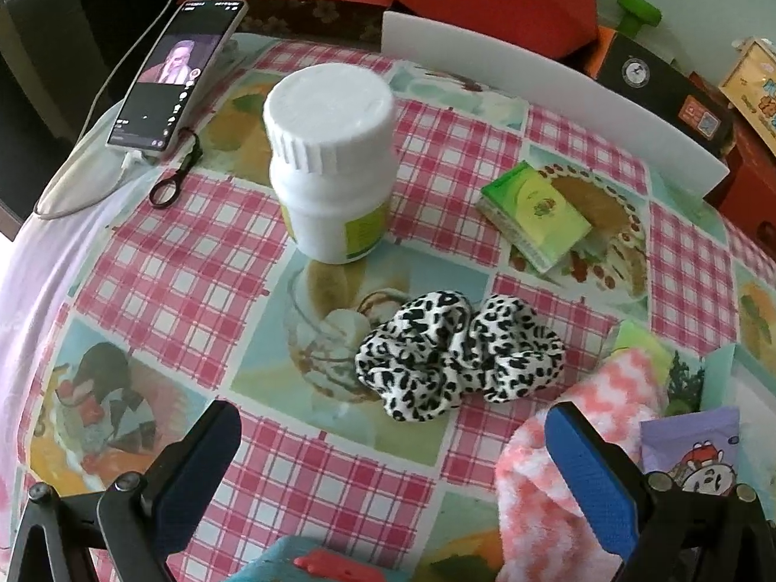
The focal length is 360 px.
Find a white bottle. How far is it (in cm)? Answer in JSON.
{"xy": [331, 115], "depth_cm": 11.5}
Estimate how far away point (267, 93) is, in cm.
24.9
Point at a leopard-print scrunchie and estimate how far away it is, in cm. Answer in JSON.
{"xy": [436, 352], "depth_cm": 17.2}
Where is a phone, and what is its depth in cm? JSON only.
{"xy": [150, 117], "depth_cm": 21.5}
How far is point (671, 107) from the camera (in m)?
0.24
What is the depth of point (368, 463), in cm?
16.6
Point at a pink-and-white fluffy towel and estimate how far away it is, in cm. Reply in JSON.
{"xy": [555, 571], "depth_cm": 12.2}
